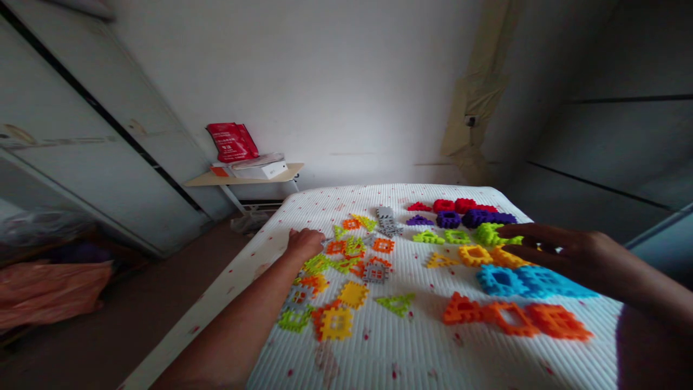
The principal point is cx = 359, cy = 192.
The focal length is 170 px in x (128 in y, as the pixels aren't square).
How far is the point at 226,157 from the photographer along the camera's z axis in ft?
4.083

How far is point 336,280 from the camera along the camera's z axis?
36.9cm

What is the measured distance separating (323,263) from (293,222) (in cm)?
24.2

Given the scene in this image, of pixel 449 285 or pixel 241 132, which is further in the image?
pixel 241 132

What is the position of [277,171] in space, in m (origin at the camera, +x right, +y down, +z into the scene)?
(-0.593, -0.205, 1.233)

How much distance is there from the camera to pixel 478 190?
0.659m

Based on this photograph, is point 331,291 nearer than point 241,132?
Yes

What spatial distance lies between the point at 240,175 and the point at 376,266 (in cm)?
124.9

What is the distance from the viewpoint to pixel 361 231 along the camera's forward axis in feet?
1.664

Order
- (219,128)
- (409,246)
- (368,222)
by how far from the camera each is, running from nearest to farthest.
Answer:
(409,246)
(368,222)
(219,128)

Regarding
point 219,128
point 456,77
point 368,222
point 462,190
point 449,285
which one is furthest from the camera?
point 219,128

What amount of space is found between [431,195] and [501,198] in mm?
231

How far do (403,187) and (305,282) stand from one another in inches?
21.56

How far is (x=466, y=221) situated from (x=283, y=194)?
155.5 centimetres

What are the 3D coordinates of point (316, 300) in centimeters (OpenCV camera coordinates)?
(-8.6, 28.1, 33.3)

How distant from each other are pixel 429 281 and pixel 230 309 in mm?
347

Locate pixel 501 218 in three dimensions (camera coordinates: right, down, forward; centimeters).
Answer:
(38.2, 9.2, 46.1)

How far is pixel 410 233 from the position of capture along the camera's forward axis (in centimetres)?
48.8

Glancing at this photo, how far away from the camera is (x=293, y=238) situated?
0.410 meters

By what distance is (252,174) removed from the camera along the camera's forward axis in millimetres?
1165

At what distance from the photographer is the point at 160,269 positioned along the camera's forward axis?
1241mm

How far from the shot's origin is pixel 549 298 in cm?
31.0
